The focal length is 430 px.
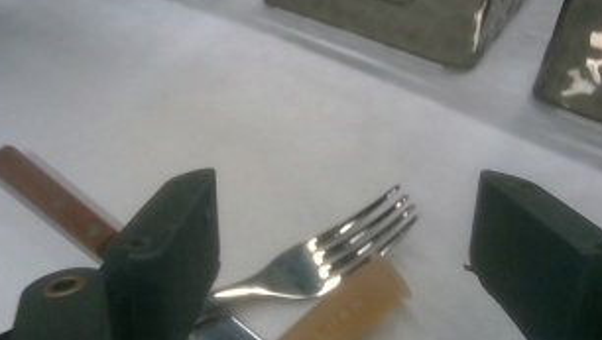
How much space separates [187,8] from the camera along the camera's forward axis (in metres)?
0.301

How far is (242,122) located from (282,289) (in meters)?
0.096

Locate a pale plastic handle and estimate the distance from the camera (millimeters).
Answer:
(313, 335), 143 millimeters

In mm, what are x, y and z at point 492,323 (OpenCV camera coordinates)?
(69, 55, 151)

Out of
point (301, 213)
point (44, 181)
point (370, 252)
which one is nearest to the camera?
point (370, 252)

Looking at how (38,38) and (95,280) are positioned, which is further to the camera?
(38,38)

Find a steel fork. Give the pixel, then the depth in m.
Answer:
(323,258), 0.174 m

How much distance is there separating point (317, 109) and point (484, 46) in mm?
93

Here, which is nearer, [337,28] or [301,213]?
[301,213]

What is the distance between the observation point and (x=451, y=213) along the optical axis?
0.178 metres

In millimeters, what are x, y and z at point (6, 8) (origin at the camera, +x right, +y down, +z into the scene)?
(-234, -128, 339)

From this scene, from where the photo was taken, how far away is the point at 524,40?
231 millimetres

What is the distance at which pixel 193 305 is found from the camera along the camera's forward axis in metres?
0.083

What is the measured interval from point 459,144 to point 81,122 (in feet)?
0.678

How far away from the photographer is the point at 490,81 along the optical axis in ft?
0.713

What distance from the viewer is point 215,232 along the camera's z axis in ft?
0.321

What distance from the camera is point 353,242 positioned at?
0.573ft

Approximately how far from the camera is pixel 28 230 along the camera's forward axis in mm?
207

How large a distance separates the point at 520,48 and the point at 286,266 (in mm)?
171

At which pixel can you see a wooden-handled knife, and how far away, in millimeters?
(46, 195), 208 millimeters
